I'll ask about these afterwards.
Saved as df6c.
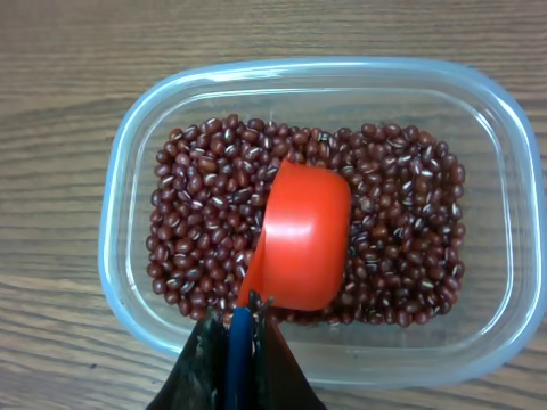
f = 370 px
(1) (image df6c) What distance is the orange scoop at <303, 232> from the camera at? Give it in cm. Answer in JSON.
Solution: {"answer_cm": 13.5}
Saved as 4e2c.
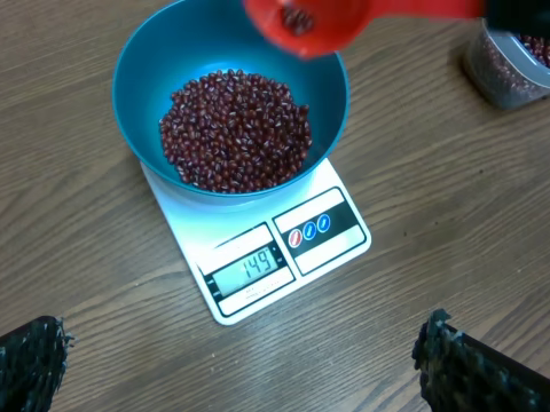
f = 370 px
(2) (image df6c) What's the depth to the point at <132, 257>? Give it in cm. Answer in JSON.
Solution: {"answer_cm": 14.7}
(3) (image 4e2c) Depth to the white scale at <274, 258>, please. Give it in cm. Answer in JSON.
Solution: {"answer_cm": 31.8}
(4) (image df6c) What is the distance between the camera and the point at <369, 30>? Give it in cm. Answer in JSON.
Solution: {"answer_cm": 22.8}
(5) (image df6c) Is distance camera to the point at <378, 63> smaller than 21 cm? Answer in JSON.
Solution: {"answer": true}
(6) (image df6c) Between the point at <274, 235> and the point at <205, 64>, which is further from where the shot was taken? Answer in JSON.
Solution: {"answer": "point at <205, 64>"}
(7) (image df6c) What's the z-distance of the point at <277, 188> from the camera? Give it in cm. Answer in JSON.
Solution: {"answer_cm": 14.5}
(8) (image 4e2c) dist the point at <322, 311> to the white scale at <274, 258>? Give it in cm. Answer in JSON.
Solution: {"answer_cm": 6.4}
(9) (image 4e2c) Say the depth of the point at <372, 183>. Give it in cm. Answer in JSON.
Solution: {"answer_cm": 37.0}
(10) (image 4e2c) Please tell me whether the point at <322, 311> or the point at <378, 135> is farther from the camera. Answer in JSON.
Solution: {"answer": "point at <378, 135>"}
